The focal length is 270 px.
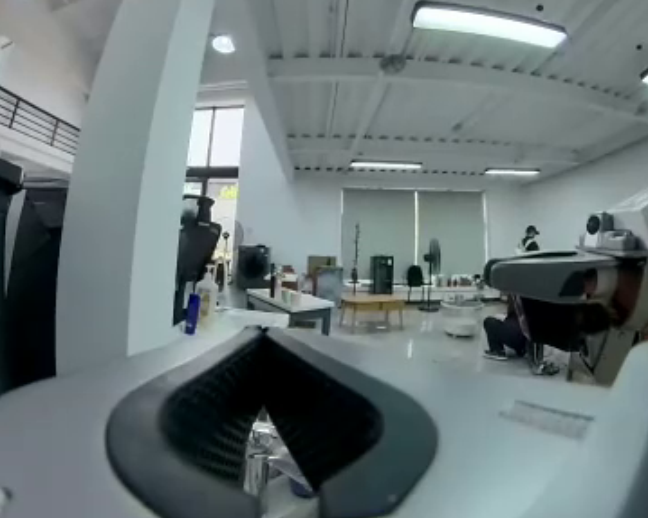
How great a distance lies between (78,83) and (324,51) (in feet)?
20.336

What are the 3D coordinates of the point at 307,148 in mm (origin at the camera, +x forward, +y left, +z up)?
(3782, 197, 1597)

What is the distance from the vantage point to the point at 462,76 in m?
2.059

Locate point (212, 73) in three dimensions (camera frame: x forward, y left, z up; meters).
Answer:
(4.545, 2.234, 3.900)

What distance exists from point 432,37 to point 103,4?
17.613 feet

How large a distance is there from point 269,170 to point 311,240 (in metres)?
1.624

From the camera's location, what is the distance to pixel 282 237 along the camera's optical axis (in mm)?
5212

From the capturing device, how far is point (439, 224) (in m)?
5.454

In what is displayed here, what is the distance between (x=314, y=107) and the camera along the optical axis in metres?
2.897

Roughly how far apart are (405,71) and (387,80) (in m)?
0.175

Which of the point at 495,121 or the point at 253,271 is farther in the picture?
the point at 253,271

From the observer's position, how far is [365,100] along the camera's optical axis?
2783mm

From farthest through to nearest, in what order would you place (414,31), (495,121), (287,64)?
(495,121), (287,64), (414,31)

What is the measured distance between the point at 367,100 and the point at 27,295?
128.47 inches

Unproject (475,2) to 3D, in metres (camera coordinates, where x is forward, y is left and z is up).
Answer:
(1.364, -1.201, 1.690)

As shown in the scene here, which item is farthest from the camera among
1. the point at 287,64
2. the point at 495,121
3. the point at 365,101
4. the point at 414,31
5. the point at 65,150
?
the point at 65,150

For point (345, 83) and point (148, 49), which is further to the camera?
point (345, 83)

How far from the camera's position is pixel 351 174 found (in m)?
5.174

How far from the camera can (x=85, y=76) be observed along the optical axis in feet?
12.589

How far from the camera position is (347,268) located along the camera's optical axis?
5409 millimetres

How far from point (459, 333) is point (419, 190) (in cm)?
279.8

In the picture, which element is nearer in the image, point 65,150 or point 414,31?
point 414,31

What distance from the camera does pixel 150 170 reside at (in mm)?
497
